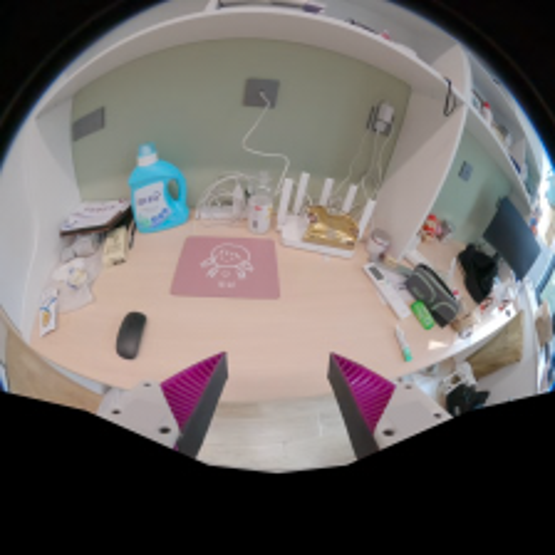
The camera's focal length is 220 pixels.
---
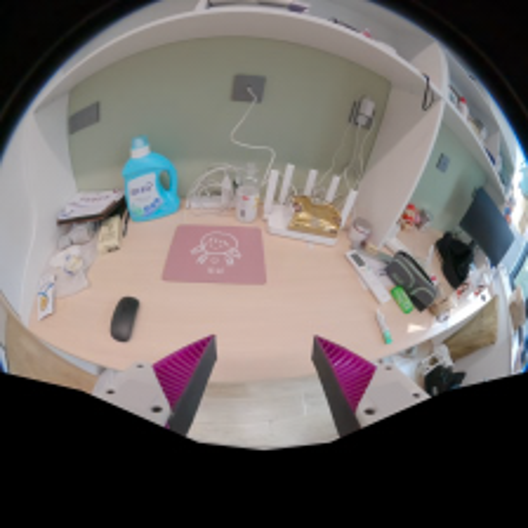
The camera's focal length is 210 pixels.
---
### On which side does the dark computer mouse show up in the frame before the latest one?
Left.

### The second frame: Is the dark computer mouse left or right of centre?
Left.

